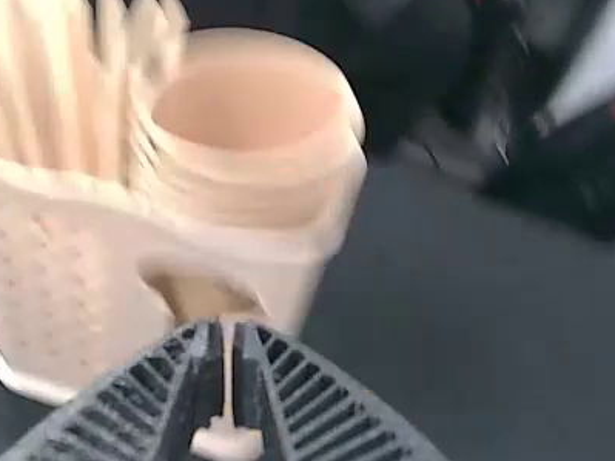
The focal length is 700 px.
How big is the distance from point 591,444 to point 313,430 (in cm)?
31.5

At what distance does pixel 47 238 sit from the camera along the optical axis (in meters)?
0.26

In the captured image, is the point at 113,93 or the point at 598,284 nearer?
the point at 113,93

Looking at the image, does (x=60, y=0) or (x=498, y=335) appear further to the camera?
(x=498, y=335)

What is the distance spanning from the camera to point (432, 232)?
44.4cm

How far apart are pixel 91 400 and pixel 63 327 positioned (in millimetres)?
211

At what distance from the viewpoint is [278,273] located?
260 millimetres

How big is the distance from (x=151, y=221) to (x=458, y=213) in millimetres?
261

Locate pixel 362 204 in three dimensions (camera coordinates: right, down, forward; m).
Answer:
(0.036, -0.017, 0.451)

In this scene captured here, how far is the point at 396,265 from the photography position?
42.1cm

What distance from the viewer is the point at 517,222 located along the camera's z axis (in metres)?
0.46

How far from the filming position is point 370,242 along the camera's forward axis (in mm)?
430

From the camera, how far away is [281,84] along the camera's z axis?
30.4 centimetres

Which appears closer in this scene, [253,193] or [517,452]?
[253,193]

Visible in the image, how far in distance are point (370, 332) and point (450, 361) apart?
0.04m

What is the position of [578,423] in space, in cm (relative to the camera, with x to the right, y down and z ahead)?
(13.9, 9.9, 37.5)

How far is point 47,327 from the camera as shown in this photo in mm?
300

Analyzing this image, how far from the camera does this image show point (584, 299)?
42.9cm

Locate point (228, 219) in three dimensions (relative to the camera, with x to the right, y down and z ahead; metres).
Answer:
(-0.029, -0.004, 0.256)

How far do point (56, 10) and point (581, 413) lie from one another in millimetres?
322

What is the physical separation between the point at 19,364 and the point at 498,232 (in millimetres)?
293
